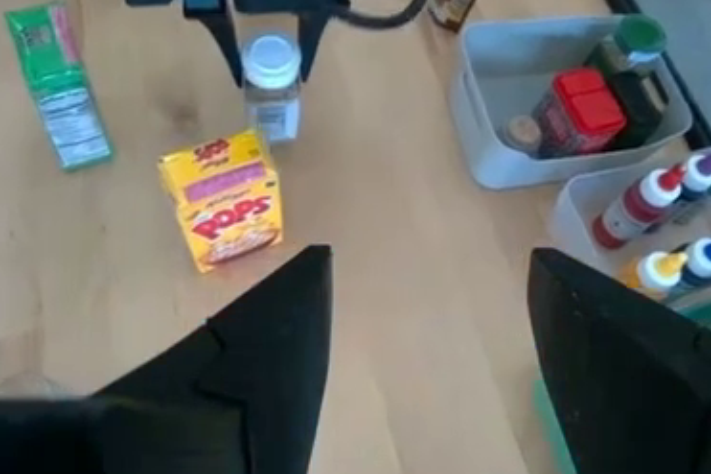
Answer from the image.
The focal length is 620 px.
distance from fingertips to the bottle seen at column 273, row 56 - 37.3 cm.
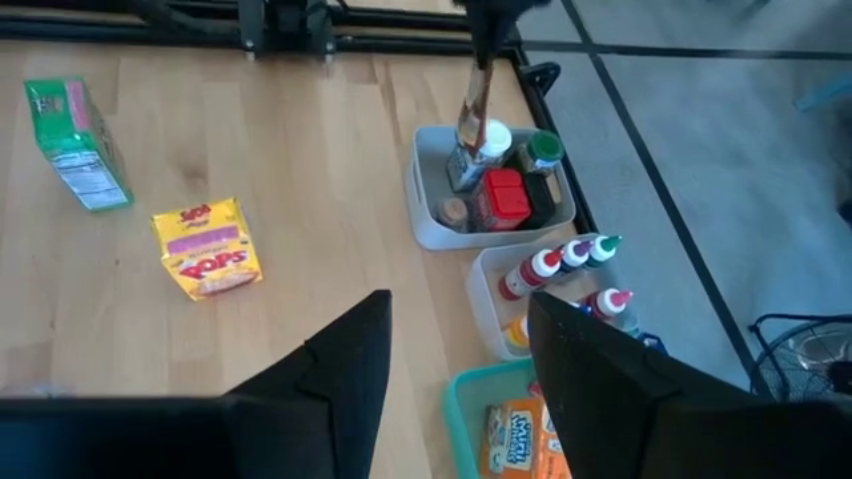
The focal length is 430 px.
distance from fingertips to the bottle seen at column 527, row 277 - 39.7 cm.
